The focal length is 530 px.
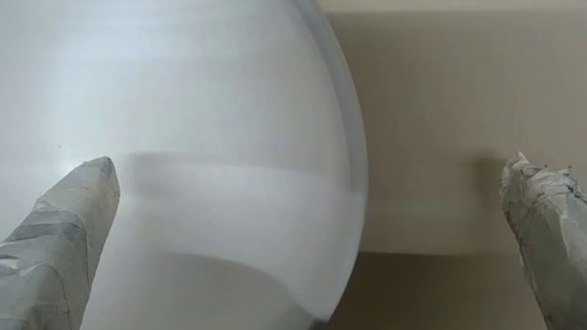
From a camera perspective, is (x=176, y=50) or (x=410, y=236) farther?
(x=410, y=236)

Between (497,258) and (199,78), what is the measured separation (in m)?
0.101

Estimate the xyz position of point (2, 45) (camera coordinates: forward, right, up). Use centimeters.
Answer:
(13.5, -7.5, 3.1)

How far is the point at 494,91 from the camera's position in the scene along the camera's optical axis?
141 mm

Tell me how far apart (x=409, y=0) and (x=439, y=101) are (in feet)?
0.089

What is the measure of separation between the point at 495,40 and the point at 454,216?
1.94 inches

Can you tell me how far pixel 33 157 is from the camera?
0.481ft

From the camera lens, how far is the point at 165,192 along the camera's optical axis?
0.144 metres

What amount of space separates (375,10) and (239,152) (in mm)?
49

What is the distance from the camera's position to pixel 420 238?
0.158m

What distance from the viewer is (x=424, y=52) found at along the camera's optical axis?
139 mm

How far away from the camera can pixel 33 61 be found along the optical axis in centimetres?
13.8

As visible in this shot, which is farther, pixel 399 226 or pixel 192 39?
pixel 399 226

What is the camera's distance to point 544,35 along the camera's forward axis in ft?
0.444

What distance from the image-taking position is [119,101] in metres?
0.140

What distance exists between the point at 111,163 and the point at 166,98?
23 millimetres

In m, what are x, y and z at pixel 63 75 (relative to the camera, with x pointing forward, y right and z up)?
(0.139, -0.061, 0.024)

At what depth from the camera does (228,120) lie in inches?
5.21

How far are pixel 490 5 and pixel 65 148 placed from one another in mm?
118

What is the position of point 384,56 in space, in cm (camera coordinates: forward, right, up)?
(14.0, 2.3, 2.8)
